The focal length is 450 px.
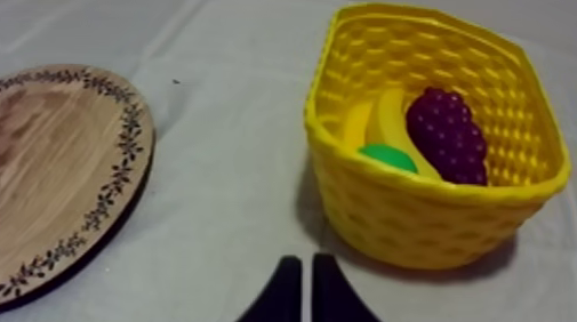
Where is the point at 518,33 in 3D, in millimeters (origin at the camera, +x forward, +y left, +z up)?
(584, -341, 194)

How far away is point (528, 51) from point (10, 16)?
78.4cm

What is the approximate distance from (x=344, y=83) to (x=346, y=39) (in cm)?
3.9

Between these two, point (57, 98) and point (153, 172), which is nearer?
point (153, 172)

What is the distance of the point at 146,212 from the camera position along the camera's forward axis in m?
0.334

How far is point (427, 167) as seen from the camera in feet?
1.112

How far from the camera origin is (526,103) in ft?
1.093

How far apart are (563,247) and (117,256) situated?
1.184 ft

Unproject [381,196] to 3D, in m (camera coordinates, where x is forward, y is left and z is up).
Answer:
(0.251, -0.053, -0.021)

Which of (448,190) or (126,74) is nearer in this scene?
(448,190)

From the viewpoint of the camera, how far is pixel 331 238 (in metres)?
0.326

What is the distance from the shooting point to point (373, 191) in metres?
0.251

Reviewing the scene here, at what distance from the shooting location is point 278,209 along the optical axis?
344 millimetres

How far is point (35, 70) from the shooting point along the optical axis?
1.487ft

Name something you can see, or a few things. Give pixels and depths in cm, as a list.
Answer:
- round wooden board (21, 180): 34.5 cm
- grey-white cloth (225, 101): 43.5 cm
- yellow basket (430, 209): 24.1 cm
- banana (384, 118): 36.8 cm

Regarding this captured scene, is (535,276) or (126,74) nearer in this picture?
(535,276)

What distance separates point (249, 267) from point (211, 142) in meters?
0.133

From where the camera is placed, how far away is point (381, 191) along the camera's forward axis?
0.810ft
